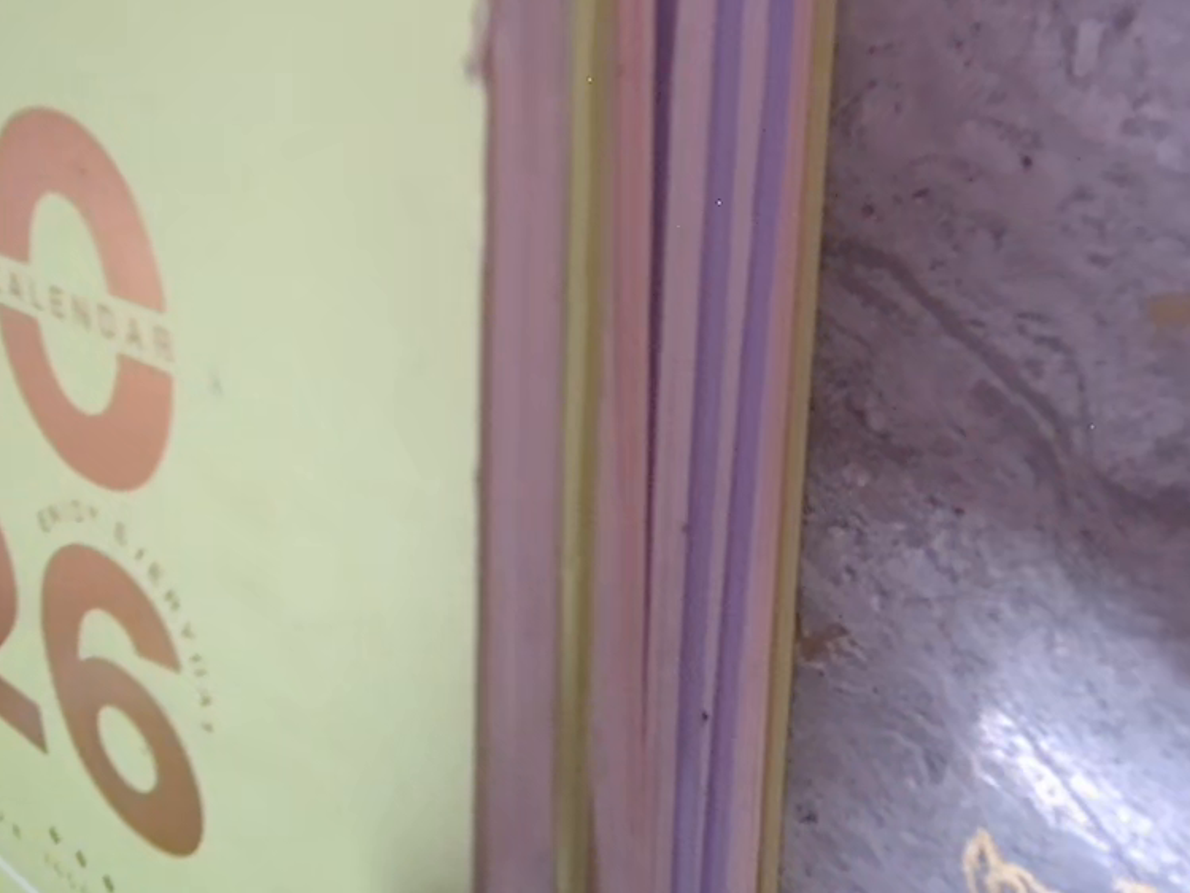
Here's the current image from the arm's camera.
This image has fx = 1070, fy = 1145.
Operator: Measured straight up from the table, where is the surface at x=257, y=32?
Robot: Its height is 3.1 inches.
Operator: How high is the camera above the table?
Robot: It's 5.3 inches up.
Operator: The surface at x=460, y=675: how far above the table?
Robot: It's 2.9 inches up.
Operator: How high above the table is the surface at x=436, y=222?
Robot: It's 3.0 inches up.
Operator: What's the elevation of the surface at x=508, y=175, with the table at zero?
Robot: It's 2.9 inches up.
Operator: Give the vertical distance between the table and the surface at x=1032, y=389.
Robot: It's 0.0 inches up.
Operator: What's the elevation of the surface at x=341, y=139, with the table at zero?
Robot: It's 3.0 inches up.
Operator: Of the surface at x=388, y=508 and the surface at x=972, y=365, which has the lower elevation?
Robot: The surface at x=972, y=365 is lower.
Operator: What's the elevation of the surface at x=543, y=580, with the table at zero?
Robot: Its height is 2.7 inches.
